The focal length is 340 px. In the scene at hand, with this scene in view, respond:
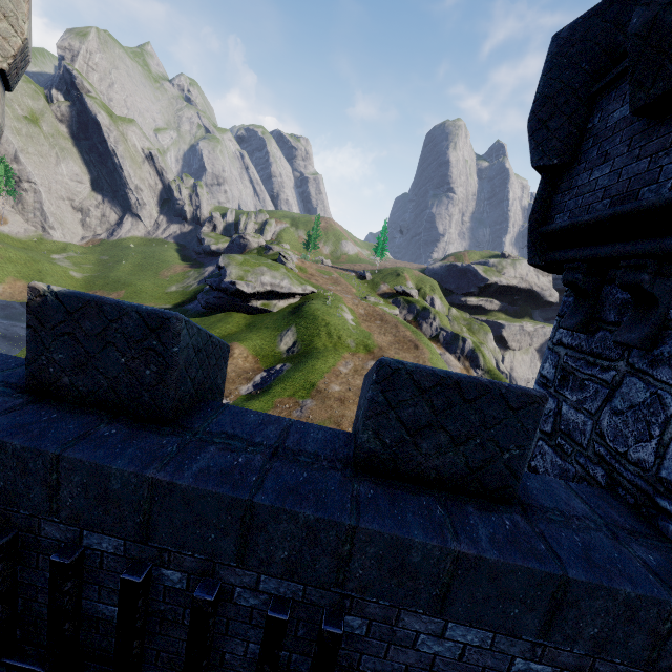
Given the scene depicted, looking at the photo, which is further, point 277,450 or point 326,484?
point 277,450

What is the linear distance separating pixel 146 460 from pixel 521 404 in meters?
2.83

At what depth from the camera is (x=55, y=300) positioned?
9.17 feet

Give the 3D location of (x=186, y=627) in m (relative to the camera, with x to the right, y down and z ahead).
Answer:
(-1.11, 2.16, 2.49)

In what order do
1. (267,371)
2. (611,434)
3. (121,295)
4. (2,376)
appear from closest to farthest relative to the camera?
(2,376) → (611,434) → (267,371) → (121,295)

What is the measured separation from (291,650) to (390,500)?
4.22ft

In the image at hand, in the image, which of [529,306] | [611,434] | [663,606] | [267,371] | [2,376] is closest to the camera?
[663,606]

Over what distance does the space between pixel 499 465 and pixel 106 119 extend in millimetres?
104954

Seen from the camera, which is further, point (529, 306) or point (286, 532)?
point (529, 306)

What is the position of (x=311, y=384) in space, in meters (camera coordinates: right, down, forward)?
(-2.15, 4.26, 29.30)

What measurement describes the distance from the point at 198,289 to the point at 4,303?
26.5 metres

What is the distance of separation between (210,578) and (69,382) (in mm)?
2007

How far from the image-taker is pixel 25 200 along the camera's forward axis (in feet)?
222

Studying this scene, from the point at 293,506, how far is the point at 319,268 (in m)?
63.6

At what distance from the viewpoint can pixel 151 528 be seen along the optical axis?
7.74 ft

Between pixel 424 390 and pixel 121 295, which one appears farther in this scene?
pixel 121 295

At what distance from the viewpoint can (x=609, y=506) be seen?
10.0ft

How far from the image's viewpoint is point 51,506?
240 cm

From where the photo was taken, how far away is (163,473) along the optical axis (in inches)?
91.4

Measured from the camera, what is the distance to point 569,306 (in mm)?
4719

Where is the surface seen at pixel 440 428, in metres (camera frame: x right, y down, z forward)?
(0.84, 0.75, 2.70)

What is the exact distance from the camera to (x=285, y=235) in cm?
7738

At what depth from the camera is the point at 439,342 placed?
1982 inches
